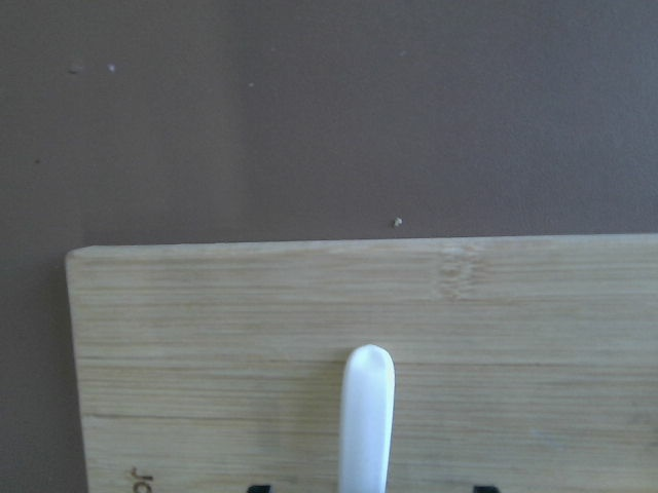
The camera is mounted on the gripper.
sensor-to-spot at pixel 350,274 distance: 6.5 inches
lens-to-spot at pixel 627,267 distance: 6.0 inches
the spot at pixel 480,385 range from camera: 6.4 inches
farthest of the spot at pixel 70,153 and the spot at pixel 481,318: The spot at pixel 70,153
depth at the spot at pixel 444,183: 6.8 inches
the spot at pixel 70,384 camera depth: 8.0 inches
